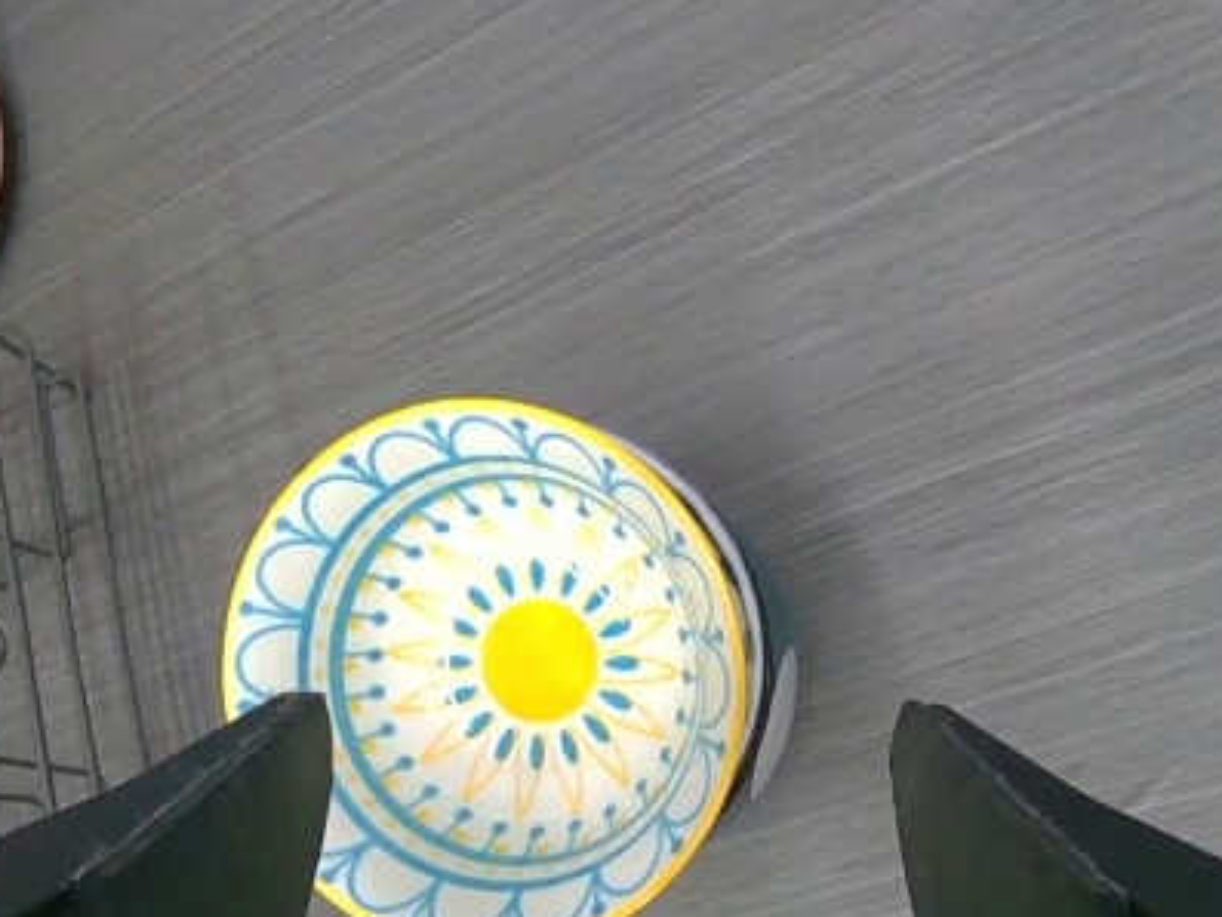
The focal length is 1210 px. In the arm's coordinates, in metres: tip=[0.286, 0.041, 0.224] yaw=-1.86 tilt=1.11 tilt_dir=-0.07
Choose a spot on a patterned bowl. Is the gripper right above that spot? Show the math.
Patterned bowl: pixel (515, 626)
Spot straight below the gripper: (915, 773)
Offset right in the picture ≈ -0.083 m
Offset up in the picture ≈ 0.035 m
Picture right, in the arm's axes = (cos(yaw), sin(yaw)) = (cos(-1.86), sin(-1.86)) = (-0.285, -0.958)
Picture up, in the arm's axes = (-sin(yaw), cos(yaw)) = (0.958, -0.285)
Move = offset right × picture right + offset up × picture up = -0.083 × (-0.285, -0.958) + 0.035 × (0.958, -0.285) = (0.057, 0.070) m
New position = tip + move = (0.286, 0.041) + (0.057, 0.070) = (0.343, 0.111) m
Distance to move = √(0.057² + 0.070²) = 0.090 m
Lined up (within 0.02 m)? 0.090 ≥ 0.02, so no
